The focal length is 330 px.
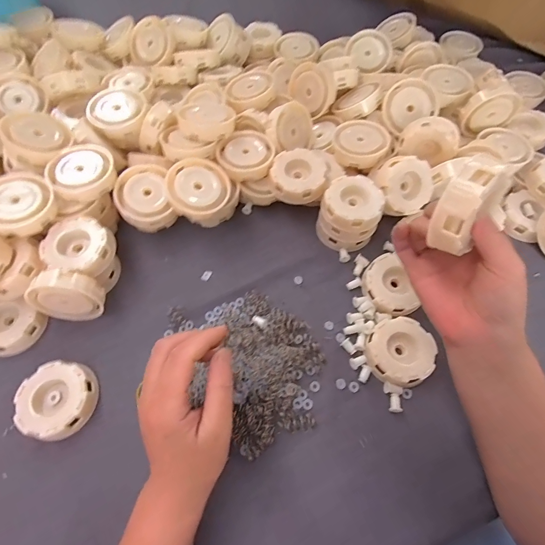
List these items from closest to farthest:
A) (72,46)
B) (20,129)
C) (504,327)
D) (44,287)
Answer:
(504,327)
(44,287)
(20,129)
(72,46)

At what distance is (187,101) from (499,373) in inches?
17.70

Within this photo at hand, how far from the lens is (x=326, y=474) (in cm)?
29.1

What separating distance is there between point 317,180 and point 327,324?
0.16 meters

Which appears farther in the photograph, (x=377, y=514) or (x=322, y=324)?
(x=322, y=324)

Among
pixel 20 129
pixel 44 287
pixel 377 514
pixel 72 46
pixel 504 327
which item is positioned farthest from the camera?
pixel 72 46

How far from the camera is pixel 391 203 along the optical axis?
1.253 feet

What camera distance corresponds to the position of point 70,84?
1.348 feet

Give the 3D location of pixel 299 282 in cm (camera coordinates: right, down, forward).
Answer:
(3.0, 1.1, 38.0)

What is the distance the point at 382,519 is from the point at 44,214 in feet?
1.39

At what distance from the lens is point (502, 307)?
0.23 metres

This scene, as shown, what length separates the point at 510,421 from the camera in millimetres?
236

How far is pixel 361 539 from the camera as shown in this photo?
0.27 meters

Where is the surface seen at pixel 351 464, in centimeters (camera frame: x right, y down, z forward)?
(7.1, 17.1, 29.7)

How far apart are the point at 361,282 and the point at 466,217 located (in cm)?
17.3

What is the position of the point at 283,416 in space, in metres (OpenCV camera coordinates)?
(0.010, 0.130, 0.303)

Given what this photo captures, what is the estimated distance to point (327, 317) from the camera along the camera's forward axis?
1.184 feet

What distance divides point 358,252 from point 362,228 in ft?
0.12

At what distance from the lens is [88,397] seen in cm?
31.2

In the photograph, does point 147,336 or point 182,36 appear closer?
point 147,336

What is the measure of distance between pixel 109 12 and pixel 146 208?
545 mm

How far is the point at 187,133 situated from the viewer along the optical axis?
0.39 meters

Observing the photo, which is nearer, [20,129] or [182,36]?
[20,129]
